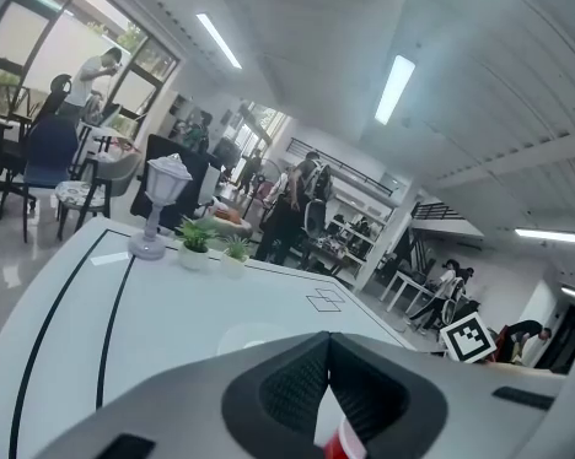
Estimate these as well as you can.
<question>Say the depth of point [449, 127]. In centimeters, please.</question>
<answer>The camera is 169.6 centimeters from point [449, 127].</answer>
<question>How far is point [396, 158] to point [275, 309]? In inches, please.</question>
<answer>I'd say 157.1 inches.</answer>
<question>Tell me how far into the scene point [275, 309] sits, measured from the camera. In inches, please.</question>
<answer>The camera is 14.7 inches from point [275, 309].</answer>
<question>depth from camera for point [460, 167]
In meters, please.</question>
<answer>It's 2.147 meters away.</answer>
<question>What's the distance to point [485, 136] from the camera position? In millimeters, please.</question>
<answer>Point [485, 136] sits about 1342 millimeters away.</answer>
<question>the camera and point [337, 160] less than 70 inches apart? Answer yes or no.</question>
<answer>no</answer>
